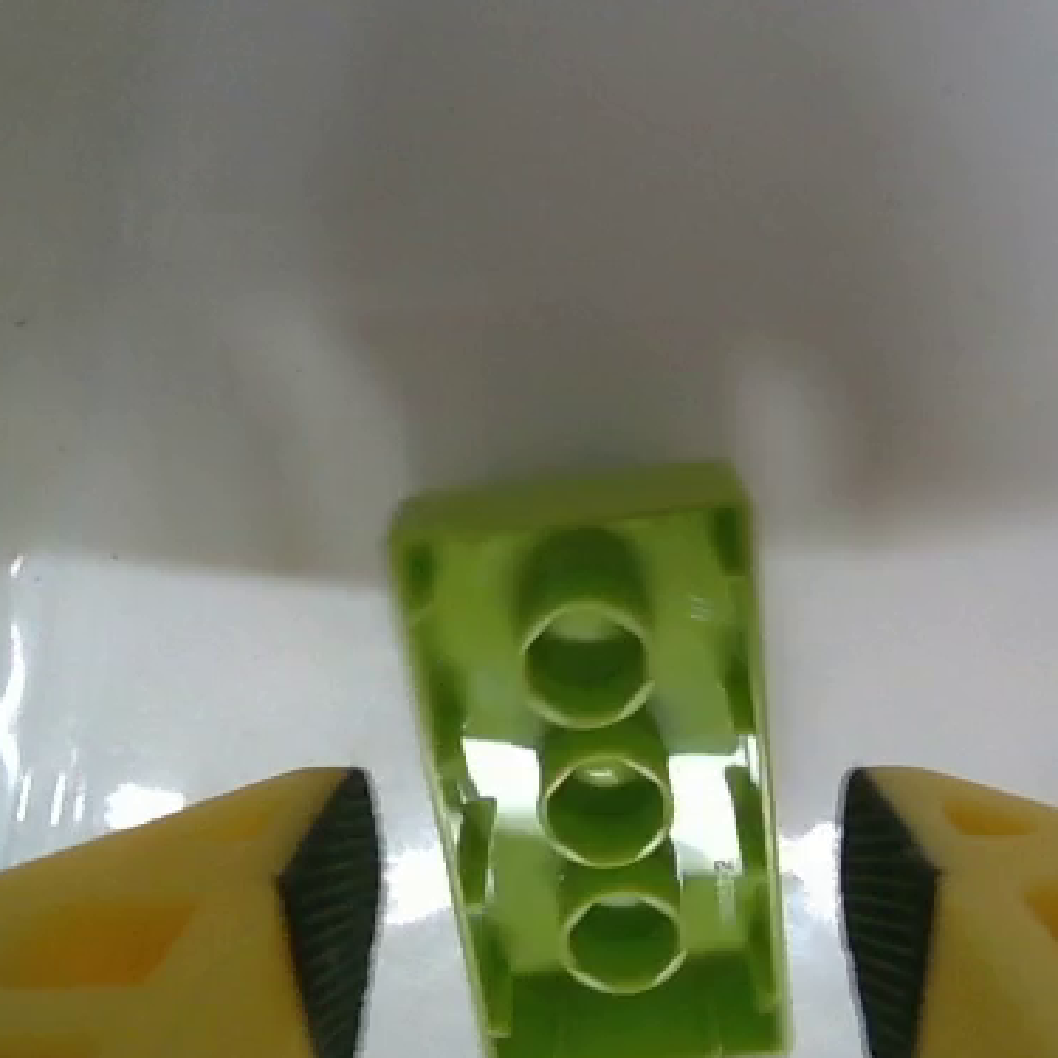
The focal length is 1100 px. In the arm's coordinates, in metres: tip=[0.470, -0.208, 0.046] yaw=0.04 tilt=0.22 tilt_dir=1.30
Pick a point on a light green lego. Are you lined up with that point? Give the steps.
Light green lego: pixel (593, 799)
Going straight down, the gripper lands at: (602, 769)
Gap right in the image ≈ 0.000 m
Gap up in the image ≈ -0.005 m
Image right, in the arm's axes = (cos(yaw), sin(yaw)) = (cos(0.04), sin(0.04)) = (0.999, 0.040)
Image up, in the arm's axes = (-sin(yaw), cos(yaw)) = (-0.040, 0.999)
Move = gap right · image right + gap up · image up = 0.000 · (0.999, 0.040) + (-0.005) · (-0.040, 0.999) = (0.000, -0.005) m
Target = tip + move = (0.470, -0.208) + (0.000, -0.005) = (0.470, -0.213) m
Distance to move = √(0.000² + (-0.005)²) = 0.005 m
Lined up (within 0.02 m)? 0.005 < 0.02, so yes
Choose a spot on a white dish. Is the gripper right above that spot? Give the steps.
White dish: pixel (1031, 306)
Going straight down, the gripper lands at: (602, 769)
Gap right in the image ≈ 0.043 m
Gap up in the image ≈ 0.040 m
Image right, in the arm's axes = (cos(yaw), sin(yaw)) = (cos(0.04), sin(0.04)) = (0.999, 0.040)
Image up, in the arm's axes = (-sin(yaw), cos(yaw)) = (-0.040, 0.999)
Move = gap right · image right + gap up · image up = 0.043 · (0.999, 0.040) + 0.040 · (-0.040, 0.999) = (0.041, 0.042) m
Target = tip + move = (0.470, -0.208) + (0.041, 0.042) = (0.511, -0.166) m
Distance to move = √(0.041² + 0.042²) = 0.059 m
Lined up (within 0.02 m)? 0.059 ≥ 0.02, so no
